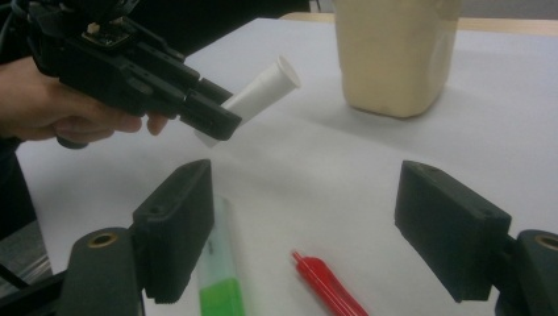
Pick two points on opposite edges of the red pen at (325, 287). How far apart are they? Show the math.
Actual size ≈ 1.4 cm
Opposite edges: (317, 295), (336, 278)
Apparent size = √((336 − 317)² + (295 − 278)²) = 25 px
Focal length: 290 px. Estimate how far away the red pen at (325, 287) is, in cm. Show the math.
Depth = focal length × actual size ÷ apparent size = 290 × 1.4 ÷ 25 = 16.2 cm
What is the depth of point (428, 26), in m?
0.20
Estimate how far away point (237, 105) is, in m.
0.21
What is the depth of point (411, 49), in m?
0.21
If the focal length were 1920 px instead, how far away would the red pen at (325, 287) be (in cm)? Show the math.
Depth = focal length × actual size ÷ apparent size = 1920 × 1.4 ÷ 25 = 107.5 cm
